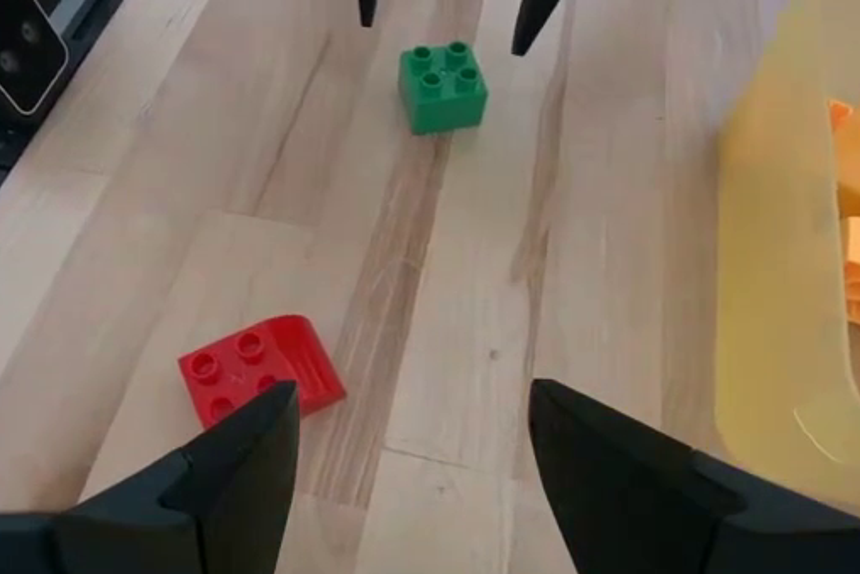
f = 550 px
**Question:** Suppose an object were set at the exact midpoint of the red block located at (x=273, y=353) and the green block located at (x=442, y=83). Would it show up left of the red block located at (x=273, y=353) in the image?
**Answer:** no

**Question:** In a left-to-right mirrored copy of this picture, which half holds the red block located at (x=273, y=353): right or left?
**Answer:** right

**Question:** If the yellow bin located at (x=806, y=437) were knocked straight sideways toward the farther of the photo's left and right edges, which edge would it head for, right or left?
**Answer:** left

